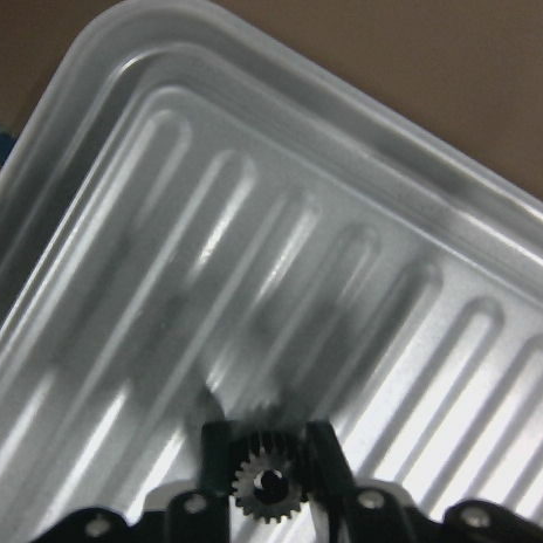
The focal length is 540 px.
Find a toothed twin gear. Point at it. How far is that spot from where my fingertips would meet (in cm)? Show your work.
Where the fingertips would meet: at (268, 461), depth ≈ 16.0 cm
Toothed twin gear: at (267, 493), depth ≈ 14.5 cm
Ahead = object depth - fingertip depth = 14.5 - 16.0 = -1.5 cm
Right of the fingertips ≈ -0.1 cm
Down from the fingertips ≈ 0.3 cm
Straight-line distance = sqrt(ahead^2 + right^2 + down^2) = sqrt((-1.5)^2 + (-0.1)^2 + 0.3^2) = 1.5 cm
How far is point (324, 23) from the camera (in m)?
0.146
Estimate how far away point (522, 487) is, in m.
0.155
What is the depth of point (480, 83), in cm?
14.7
